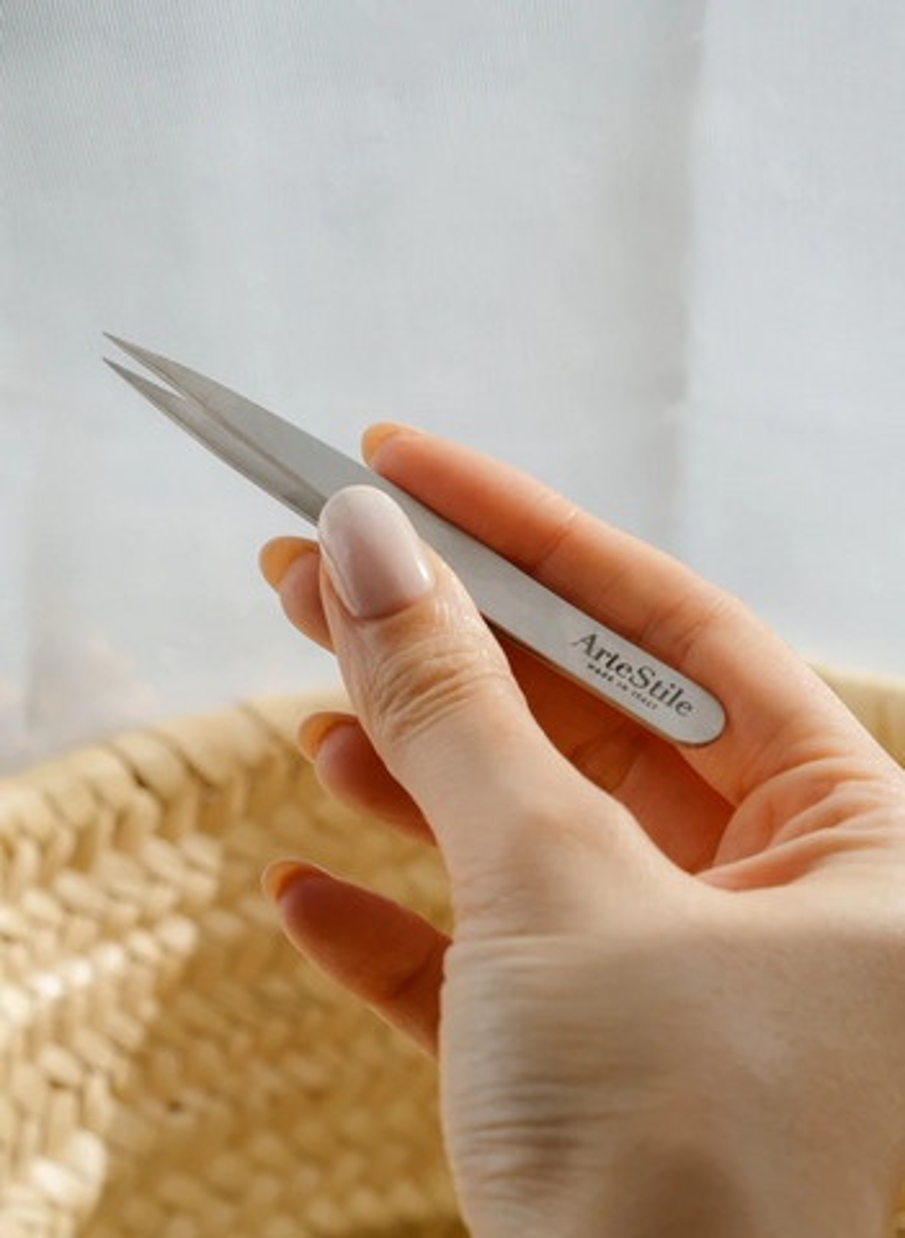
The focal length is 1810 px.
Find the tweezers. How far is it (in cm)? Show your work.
Pixel: (470, 558)
Edges: (109, 336), (718, 733)
Apparent span = sqrt((718 - 109)**2 + (733 - 336)**2) = 727 px
True span ~ 9.2 cm
Distance = focal length * true span / apparent span = 1810 * 9.2 / 727 = 22.9 cm
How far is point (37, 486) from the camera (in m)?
0.29
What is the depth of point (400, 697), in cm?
19.7
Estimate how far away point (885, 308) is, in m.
0.32
